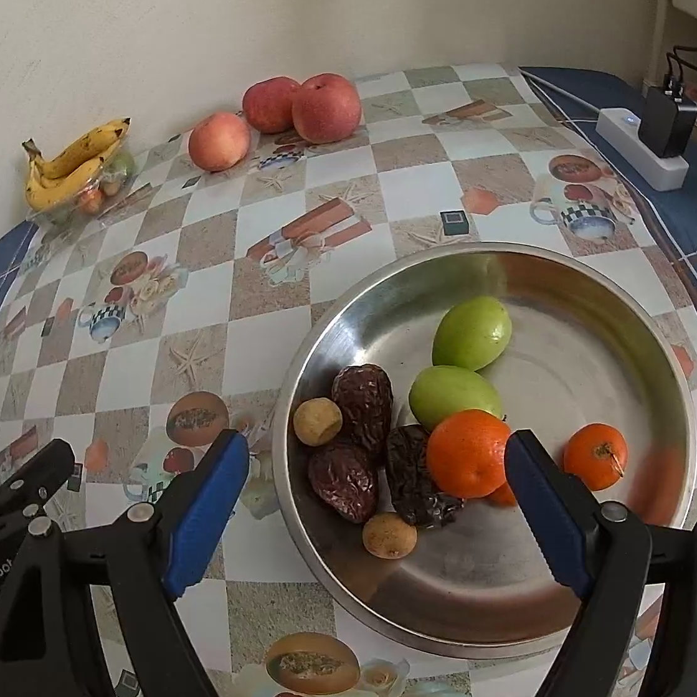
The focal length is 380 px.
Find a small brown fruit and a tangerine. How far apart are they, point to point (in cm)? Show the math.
Small brown fruit: at (318, 420), depth ≈ 18.6 cm
Tangerine: at (467, 443), depth ≈ 14.8 cm
Difference in the image plane ≈ 6.6 cm
Depth difference = 18.6 − 14.8 = 3.8 cm
Total distance = √(difference in the image plane² + depth difference²) = √(6.6² + 3.8²) = 7.6 cm
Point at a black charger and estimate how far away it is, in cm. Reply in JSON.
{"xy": [668, 111], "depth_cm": 22.1}
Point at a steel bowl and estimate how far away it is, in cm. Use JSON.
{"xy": [477, 592], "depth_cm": 15.8}
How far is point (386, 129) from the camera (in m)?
0.366
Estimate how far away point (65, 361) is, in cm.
28.4
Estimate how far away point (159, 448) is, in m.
0.227
